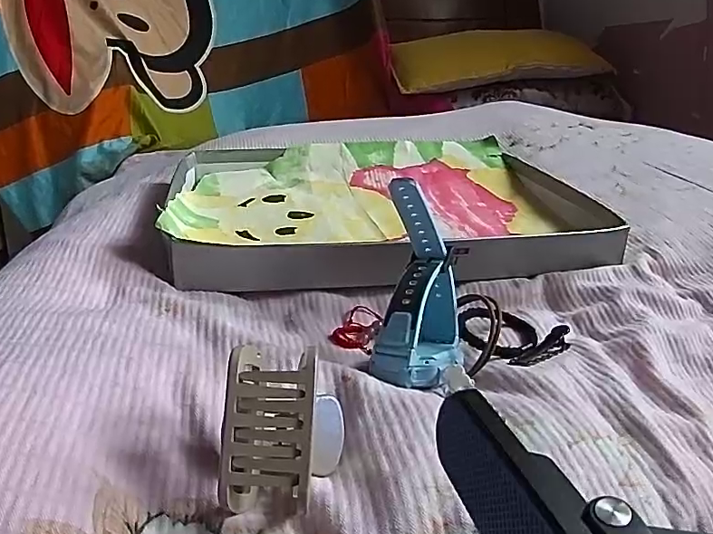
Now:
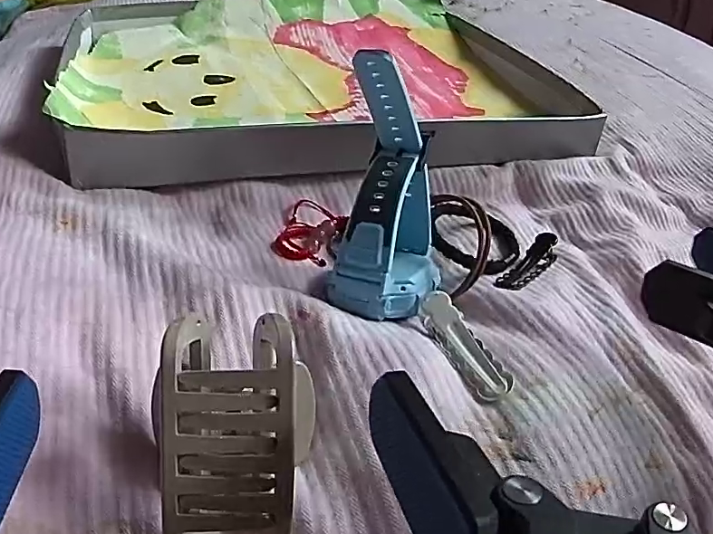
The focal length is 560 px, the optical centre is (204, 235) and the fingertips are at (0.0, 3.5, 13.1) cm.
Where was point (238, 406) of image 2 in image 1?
[280, 395]
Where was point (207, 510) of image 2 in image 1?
[249, 470]
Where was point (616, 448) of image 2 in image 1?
[591, 469]
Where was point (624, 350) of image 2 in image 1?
[616, 407]
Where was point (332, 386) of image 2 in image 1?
[361, 424]
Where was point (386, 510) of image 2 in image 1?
[388, 499]
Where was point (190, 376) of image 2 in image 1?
[248, 375]
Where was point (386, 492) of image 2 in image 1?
[390, 488]
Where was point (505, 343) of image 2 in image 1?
[506, 400]
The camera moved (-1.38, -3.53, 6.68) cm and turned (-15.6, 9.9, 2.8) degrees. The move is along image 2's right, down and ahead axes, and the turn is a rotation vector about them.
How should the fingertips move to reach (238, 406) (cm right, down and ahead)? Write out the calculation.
Same point in image 1: (280, 395)
Lens distortion: small
Corrected for the turn = (280, 395) rotated by (15.6, -9.9, -2.8) degrees = (185, 236)
Parallax in y = 236 - 406 = -170 px
Pixels from centre = 236 - 235 = 1 px
Depth = (focal length * move down - pixels from centre * move ahead) / parallax = (560 * (-3.53) - 1 * 6.68) / (-170) = (-1976.8 - 6.68) / (-170) = -1983.48 / (-170) = 11.7 cm
Right of the camera = (x - centre x) * depth / focal length = (238 - 204) * 11.7 / 560 = 0.7 cm
Down from the camera = (y - centre y) * depth / focal length = (406 - 235) * 11.7 / 560 = 3.6 cm
From the fingertips = (right, down, depth) - fingertips = (0.7, 3.6, 11.7) - (0.0, 3.5, 13.1) = (0.7, 0.1, -1.4) cm
Between the fingers? yes
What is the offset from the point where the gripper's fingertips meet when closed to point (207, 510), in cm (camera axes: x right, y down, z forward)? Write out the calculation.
Same point in image 1: (249, 470)
Lens distortion: large, but it has little effect on this depth
Corrected for the turn = (249, 470) rotated by (15.6, -9.9, -2.8) degrees = (159, 305)
Parallax in y = 305 - 510 = -205 px
Pixels from centre = 305 - 235 = 70 px
Depth = (focal length * move down - pixels from centre * move ahead) / parallax = (560 * (-3.53) - 70 * 6.68) / (-205) = (-1976.8 - 467.6) / (-205) = -2444.4 / (-205) = 11.9 cm
Right of the camera: about 0.1 cm
Down from the camera: about 6.4 cm
From the fingertips = (right, down, depth) - fingertips = (0.1, 6.4, 11.9) - (0.0, 3.5, 13.1) = (0.1, 2.9, -1.2) cm
Between the fingers? no
